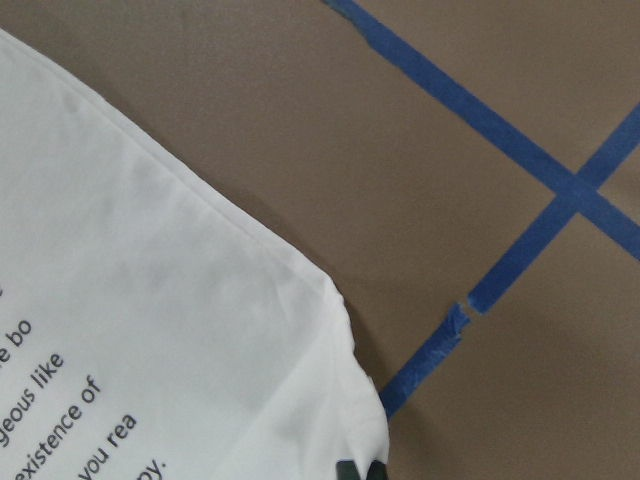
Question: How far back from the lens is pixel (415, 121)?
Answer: 188 mm

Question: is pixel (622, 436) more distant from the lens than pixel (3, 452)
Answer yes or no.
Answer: no

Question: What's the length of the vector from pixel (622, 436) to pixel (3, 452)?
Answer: 273 mm

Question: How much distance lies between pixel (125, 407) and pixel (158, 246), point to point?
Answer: 75 mm

